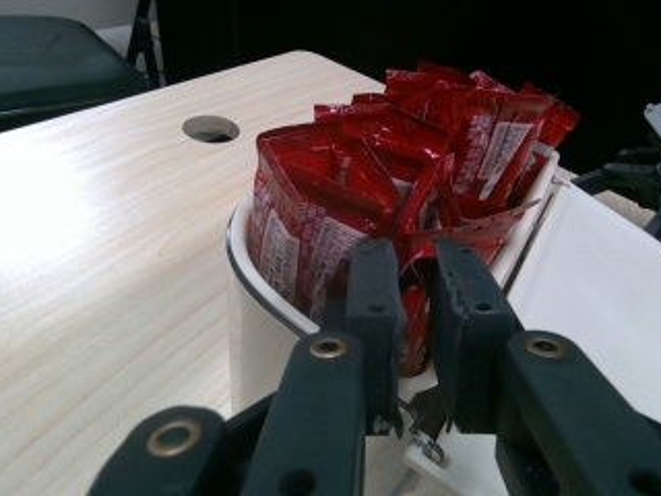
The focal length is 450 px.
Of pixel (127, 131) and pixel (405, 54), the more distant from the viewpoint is pixel (405, 54).
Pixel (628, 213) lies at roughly forty-five centimetres from the camera.
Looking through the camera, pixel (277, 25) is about one hundred forty-three centimetres away.
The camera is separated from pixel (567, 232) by eighteen centimetres.
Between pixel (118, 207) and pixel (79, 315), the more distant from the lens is pixel (118, 207).
